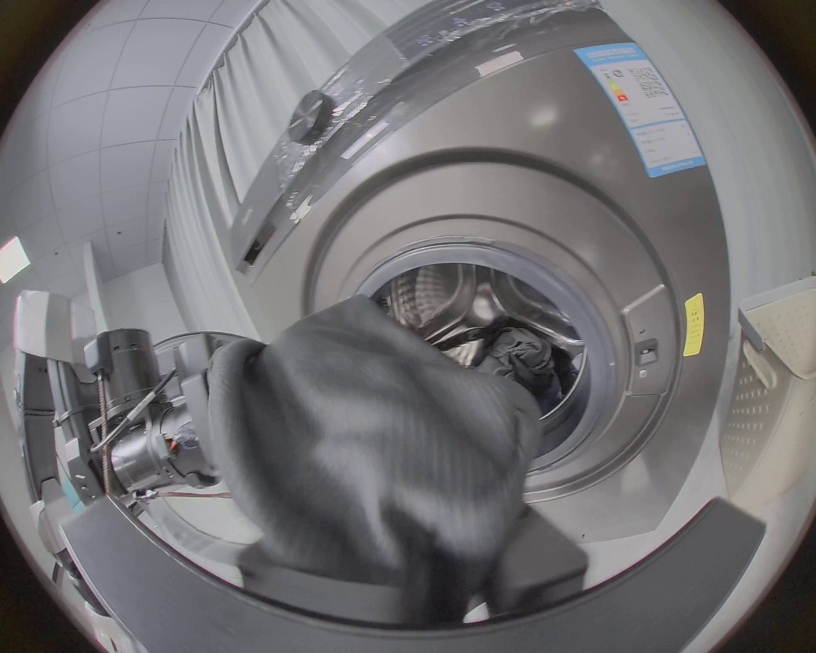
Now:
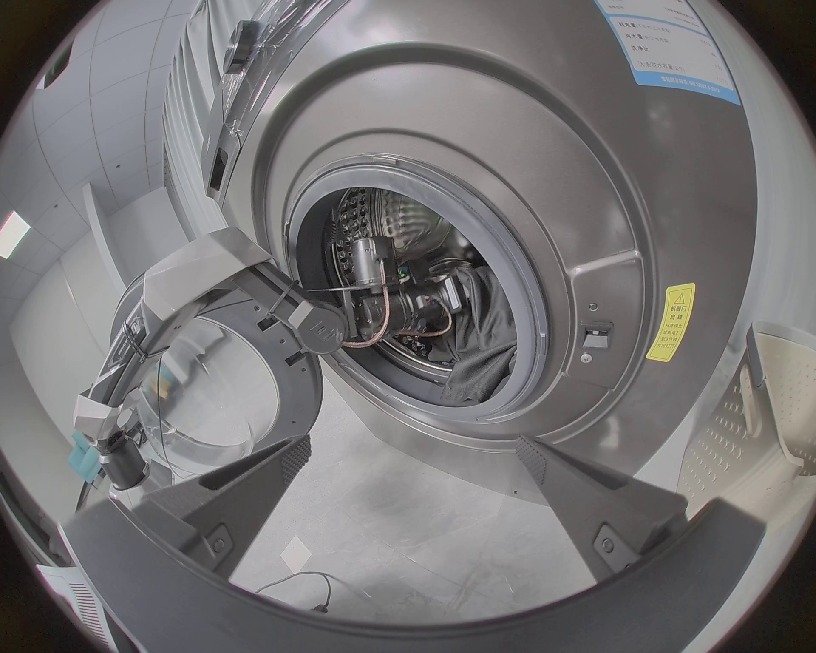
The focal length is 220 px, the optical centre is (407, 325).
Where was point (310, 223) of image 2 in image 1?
[373, 299]
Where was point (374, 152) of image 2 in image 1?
[464, 234]
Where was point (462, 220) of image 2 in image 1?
[548, 285]
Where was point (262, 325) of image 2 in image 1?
hidden
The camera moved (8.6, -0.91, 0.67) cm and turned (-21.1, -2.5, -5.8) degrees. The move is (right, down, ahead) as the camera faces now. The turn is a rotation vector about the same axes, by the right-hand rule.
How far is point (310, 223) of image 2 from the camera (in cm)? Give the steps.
Same point in image 1: (373, 299)
Lens distortion: too large to triangulate
Depth by eye ≈ 21.9 cm
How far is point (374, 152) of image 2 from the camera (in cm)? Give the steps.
Same point in image 1: (464, 234)
Lens distortion: too large to triangulate
Depth by eye ≈ 12.4 cm
